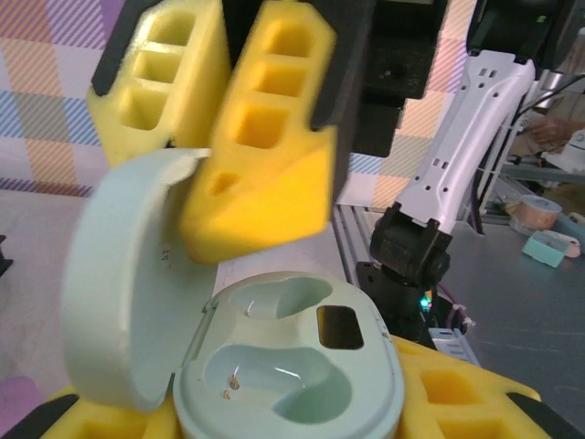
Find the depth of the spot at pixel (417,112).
68.4 cm
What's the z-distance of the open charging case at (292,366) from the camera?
6.4 cm
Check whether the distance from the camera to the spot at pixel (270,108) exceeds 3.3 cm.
yes
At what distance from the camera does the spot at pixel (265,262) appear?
56.1 cm
